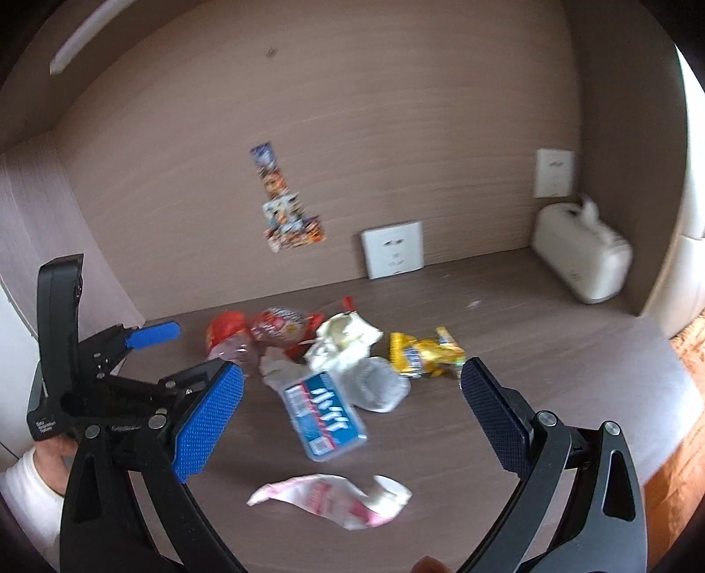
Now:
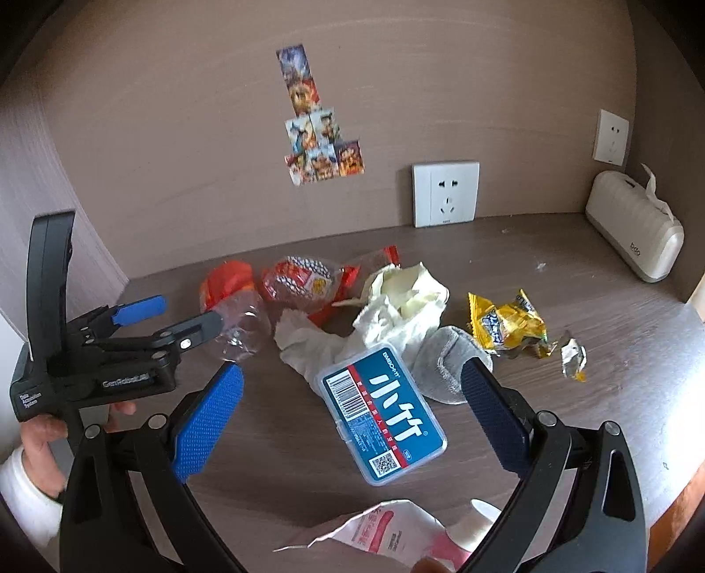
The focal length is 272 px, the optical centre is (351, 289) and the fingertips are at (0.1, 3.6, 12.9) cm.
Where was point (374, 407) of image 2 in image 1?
[315, 408]
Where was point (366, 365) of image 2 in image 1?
[311, 381]
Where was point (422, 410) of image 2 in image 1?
[349, 412]
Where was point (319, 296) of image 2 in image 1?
[291, 337]
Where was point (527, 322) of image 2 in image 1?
[444, 352]
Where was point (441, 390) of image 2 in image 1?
[363, 400]
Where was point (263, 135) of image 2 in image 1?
[247, 215]
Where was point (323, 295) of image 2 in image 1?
[294, 337]
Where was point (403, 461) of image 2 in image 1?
[334, 445]
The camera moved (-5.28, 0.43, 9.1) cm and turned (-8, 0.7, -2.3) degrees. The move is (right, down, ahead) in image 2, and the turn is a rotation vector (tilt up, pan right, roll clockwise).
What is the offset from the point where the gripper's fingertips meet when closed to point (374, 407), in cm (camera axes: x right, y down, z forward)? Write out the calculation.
In image 1: (315, 408)
Lens distortion: too large to triangulate
Depth ≈ 15.0 cm
Right of the camera ≈ 1.4 cm
Down from the camera ≈ 7.0 cm
From the fingertips = (right, down, depth) - fingertips = (1.4, 7.0, 15.0) - (0.1, 3.6, 12.9) = (1.3, 3.4, 2.1) cm
Between the fingers? no
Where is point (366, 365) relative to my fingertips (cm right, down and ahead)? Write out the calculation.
In image 1: (311, 381)
Lens distortion: small
Without the rotation = (311, 381) rotated by (8, -0.7, 2.3) degrees = (306, 339)
Disparity in x = 306 - 366 = -60 px
Pixels from centre = 306 - 351 = -45 px
Depth = (focal length · move right - pixels from centre · move ahead) / disparity = (272 · (-5.28) - (-45) · 9.1) / (-60) = (-1436.16 - (-409.5)) / (-60) = -1026.66 / (-60) = 17.1 cm
Right of the camera = (x - centre x) · depth / focal length = (366 - 351) · 17.1 / 272 = 0.9 cm
Down from the camera = (y - centre y) · depth / focal length = (365 - 289) · 17.1 / 272 = 4.8 cm
From the fingertips = (right, down, depth) - fingertips = (0.9, 4.8, 17.1) - (0.1, 3.6, 12.9) = (0.8, 1.2, 4.2) cm
Between the fingers? no
